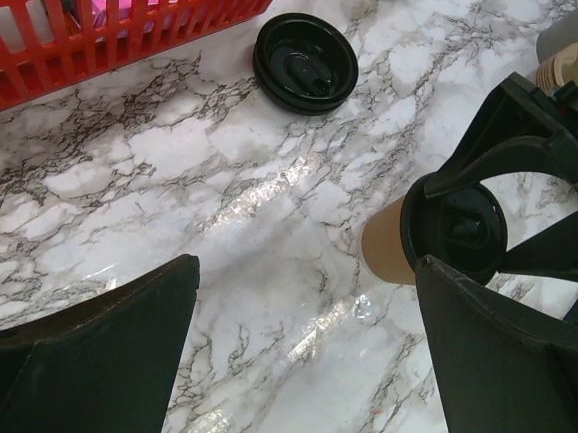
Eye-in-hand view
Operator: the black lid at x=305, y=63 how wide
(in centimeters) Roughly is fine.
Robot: Just about 9 cm.
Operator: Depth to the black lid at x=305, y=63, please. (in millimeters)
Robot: Depth: 346 mm.
